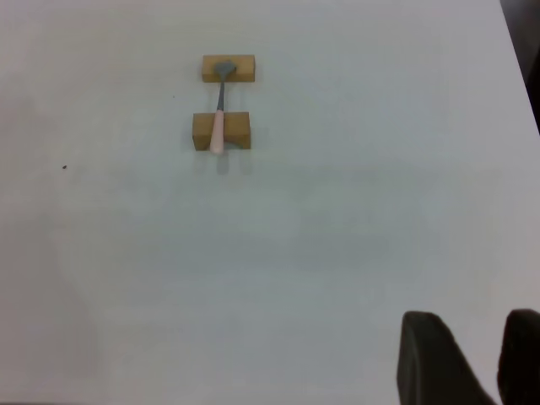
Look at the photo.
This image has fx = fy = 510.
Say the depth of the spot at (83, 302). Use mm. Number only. 485
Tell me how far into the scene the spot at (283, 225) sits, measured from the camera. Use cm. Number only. 52.5
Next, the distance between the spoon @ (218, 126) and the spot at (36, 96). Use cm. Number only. 23.3
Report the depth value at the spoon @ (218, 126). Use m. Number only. 0.543
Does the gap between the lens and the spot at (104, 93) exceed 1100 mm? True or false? False
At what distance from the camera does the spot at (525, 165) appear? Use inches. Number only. 22.0
